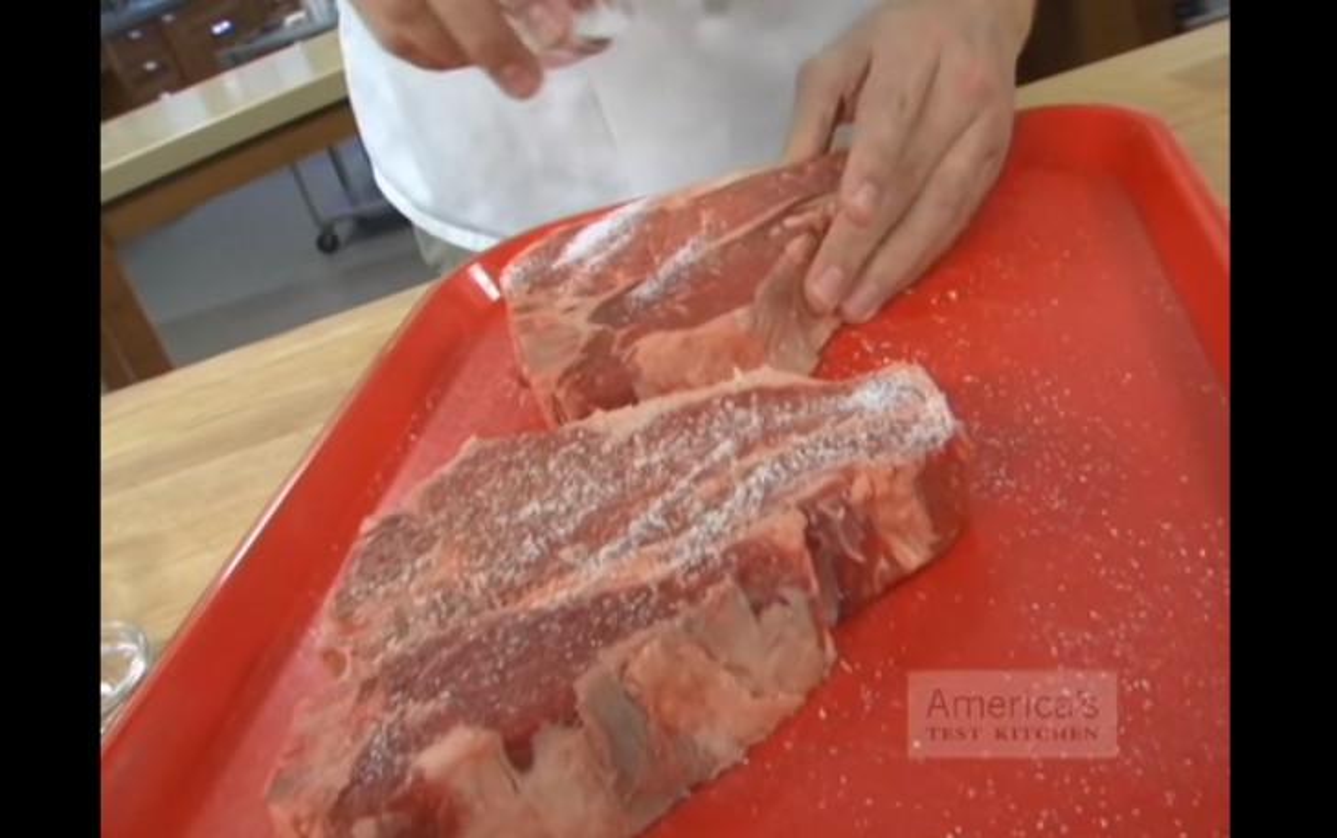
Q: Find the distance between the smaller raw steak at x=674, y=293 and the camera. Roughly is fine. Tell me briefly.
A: The distance between the lens and the smaller raw steak at x=674, y=293 is 0.93 m.
